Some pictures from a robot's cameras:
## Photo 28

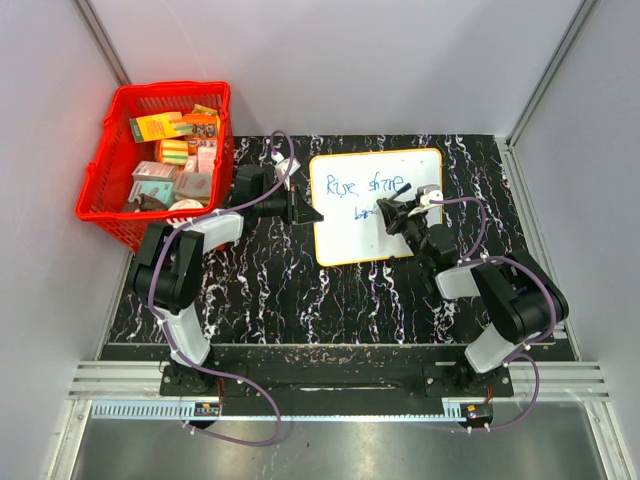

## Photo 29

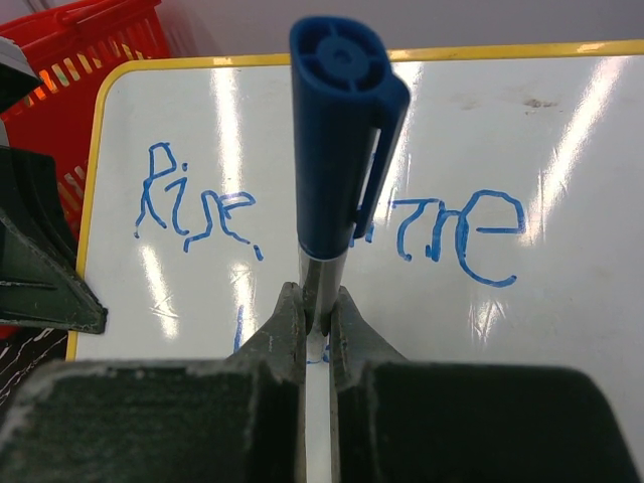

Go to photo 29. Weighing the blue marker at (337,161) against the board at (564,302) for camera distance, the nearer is the blue marker.
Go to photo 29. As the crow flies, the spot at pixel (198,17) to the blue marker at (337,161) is 60.5 centimeters.
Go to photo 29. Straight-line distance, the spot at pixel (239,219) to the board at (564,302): 15.6 centimeters.
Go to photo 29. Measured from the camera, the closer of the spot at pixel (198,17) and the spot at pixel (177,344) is the spot at pixel (177,344).
